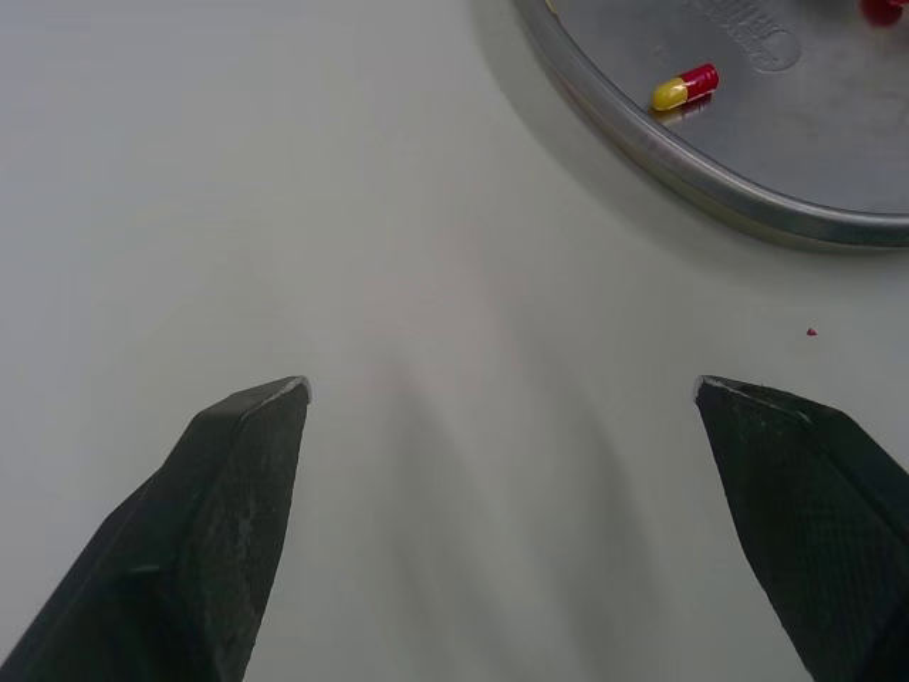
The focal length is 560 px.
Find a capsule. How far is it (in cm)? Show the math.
Position in the image: (699, 81)
Opposite edges: (652, 102), (717, 74)
Size in the image = sqrt((717 - 652)^2 + (102 - 74)^2) = 71 px
Actual size ≈ 1.9 cm
Depth = focal length * actual size / size in the image = 560 * 1.9 / 71 = 15.0 cm
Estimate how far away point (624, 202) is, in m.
0.147
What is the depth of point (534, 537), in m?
0.127
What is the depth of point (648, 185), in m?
0.147
